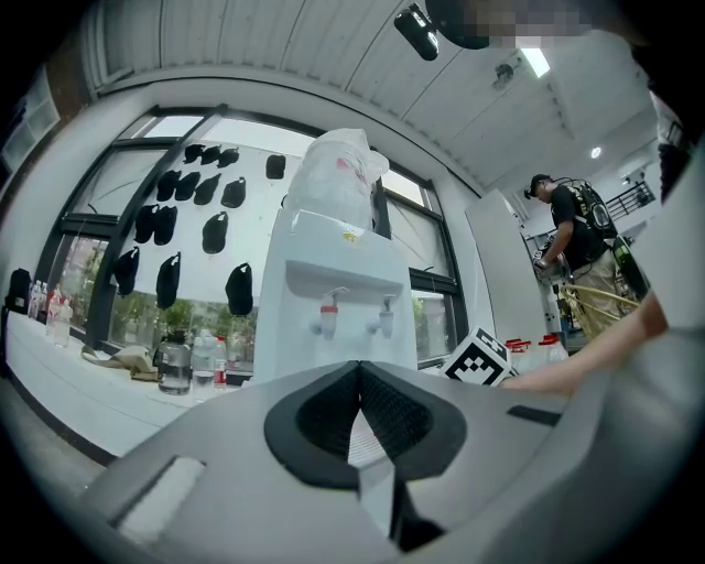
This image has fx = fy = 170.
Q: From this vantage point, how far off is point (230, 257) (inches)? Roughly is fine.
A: 30 inches.
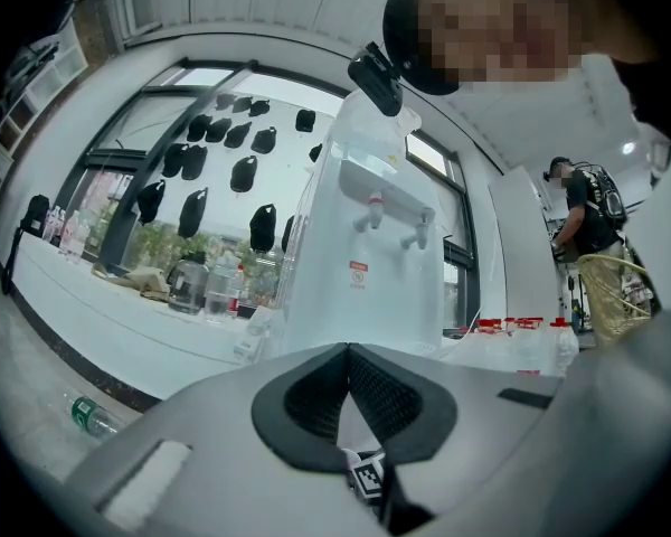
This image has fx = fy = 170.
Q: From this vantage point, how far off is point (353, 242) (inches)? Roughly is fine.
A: 11 inches.
